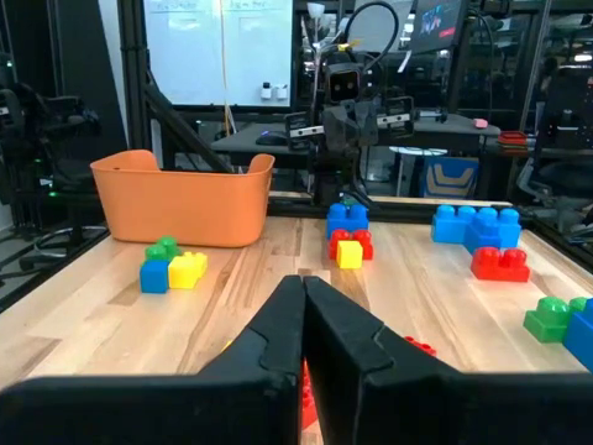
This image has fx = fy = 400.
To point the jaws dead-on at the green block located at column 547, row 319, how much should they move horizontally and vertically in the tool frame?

right 27.2 centimetres, down 17.7 centimetres

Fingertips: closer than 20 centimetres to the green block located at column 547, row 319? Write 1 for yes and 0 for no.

0

